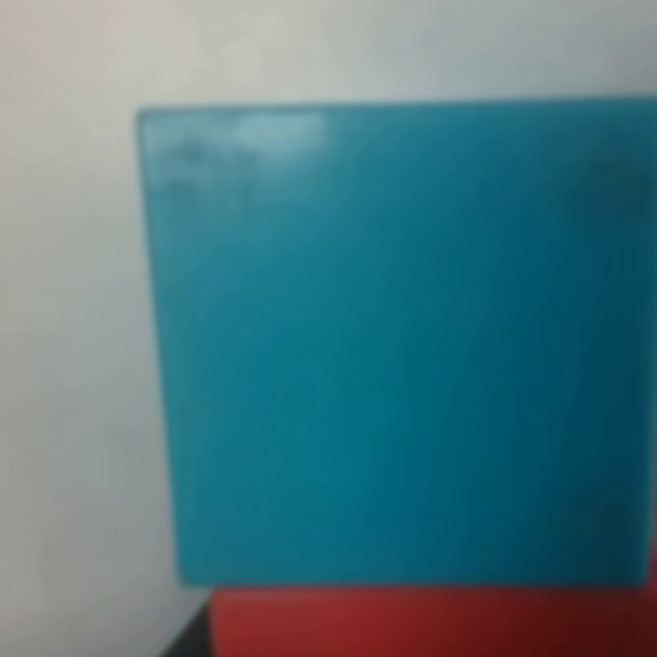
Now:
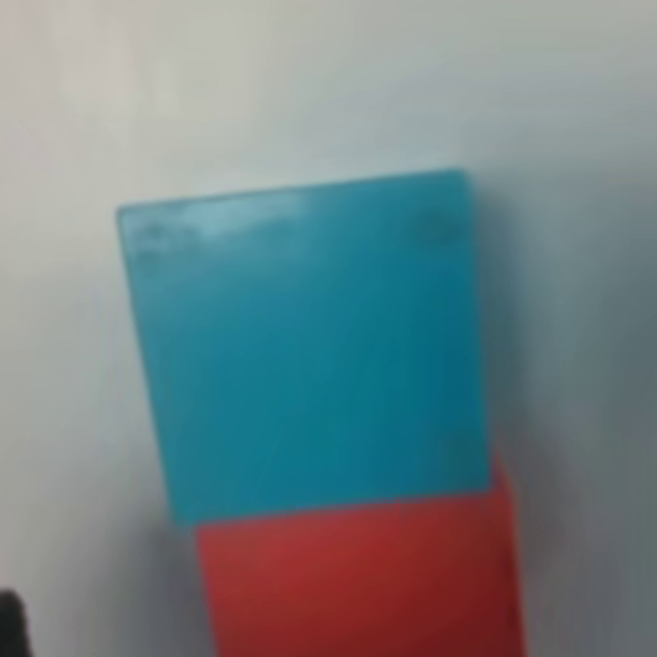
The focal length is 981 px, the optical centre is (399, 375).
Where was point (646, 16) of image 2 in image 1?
out of view
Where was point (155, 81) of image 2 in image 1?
out of view
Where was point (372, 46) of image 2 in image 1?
out of view
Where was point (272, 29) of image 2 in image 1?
out of view
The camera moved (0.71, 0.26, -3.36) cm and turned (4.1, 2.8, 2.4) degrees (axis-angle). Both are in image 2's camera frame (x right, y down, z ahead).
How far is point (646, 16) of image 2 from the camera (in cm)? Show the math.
Match in image 1: out of view, so can't triangulate
Depth: about 13.8 cm
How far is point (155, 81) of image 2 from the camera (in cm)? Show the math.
Match in image 1: out of view, so can't triangulate
Depth: about 13.7 cm
